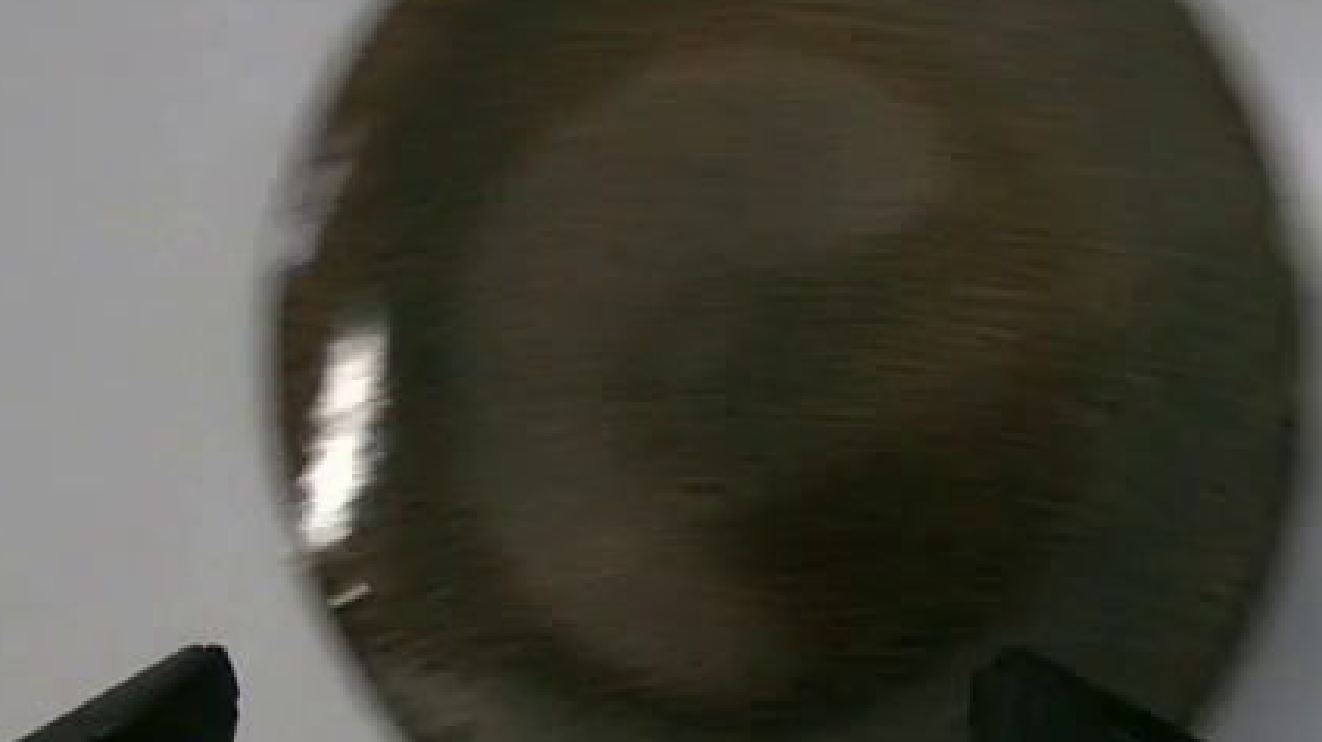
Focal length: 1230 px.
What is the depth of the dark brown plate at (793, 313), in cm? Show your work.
Physical size: about 23.7 cm
Edge pixels: (385, 706), (1182, 7)
Size in the image = sqrt((1182 - 385)^2 + (706 - 7)^2) = 1060 px
Distance = focal length * physical size / size in the image = 1230 * 23.7 / 1060 = 27.5 cm
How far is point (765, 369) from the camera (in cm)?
27.4
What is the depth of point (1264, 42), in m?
0.221
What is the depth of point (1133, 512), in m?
0.234
